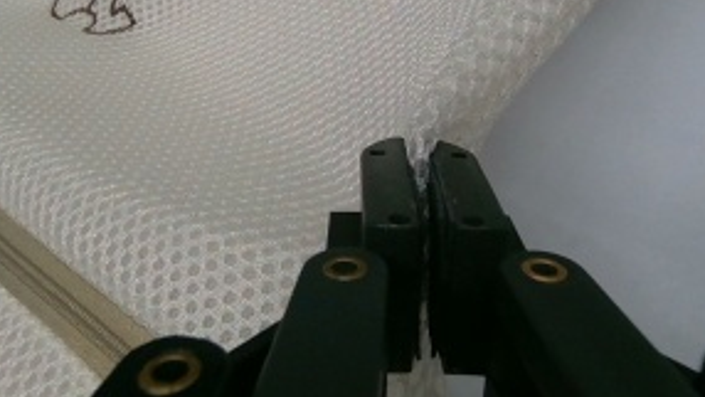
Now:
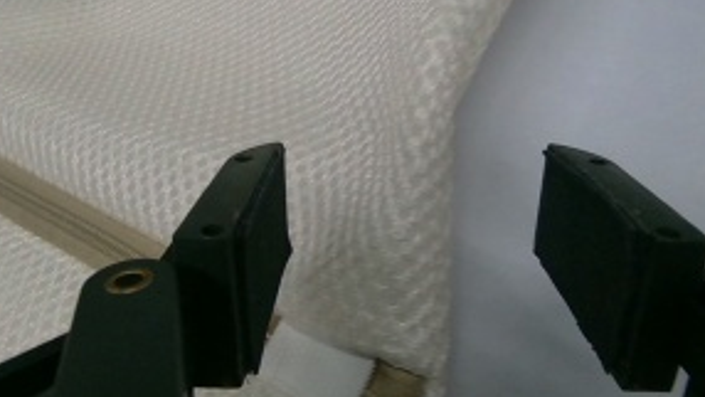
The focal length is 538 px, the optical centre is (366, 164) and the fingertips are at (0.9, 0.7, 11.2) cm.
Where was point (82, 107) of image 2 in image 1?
[96, 163]
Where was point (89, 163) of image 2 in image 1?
[95, 232]
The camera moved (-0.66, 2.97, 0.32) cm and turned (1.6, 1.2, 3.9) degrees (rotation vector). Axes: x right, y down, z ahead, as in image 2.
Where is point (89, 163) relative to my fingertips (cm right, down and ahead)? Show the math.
Match in image 1: (95, 232)
Lens distortion: small
Corrected for the turn = (95, 232) rotated by (-1.6, -1.2, -3.9) degrees = (85, 267)
Shift in y = 267 − 163 = 104 px
Pixels from centre = 267 − 164 = 103 px
Depth = (focal length × move down − pixels from centre × move ahead) ÷ shift = (538 × 2.97 − 103 × 0.32) ÷ 104 = (1597.86 − 32.96) ÷ 104 = 1564.9 ÷ 104 = 15.0 cm
Right of the camera = (x − centre x) × depth ÷ focal length = (89 − 366) × 15.0 ÷ 538 = -7.7 cm
Down from the camera = (y − centre y) × depth ÷ focal length = (163 − 164) × 15.0 ÷ 538 = 0.0 cm
Offset = (right, down, depth) − fingertips = (-7.7, 0.0, 15.0) − (0.9, 0.7, 11.2) = (-8.6, -0.7, 3.8) cm
Between the fingers? no
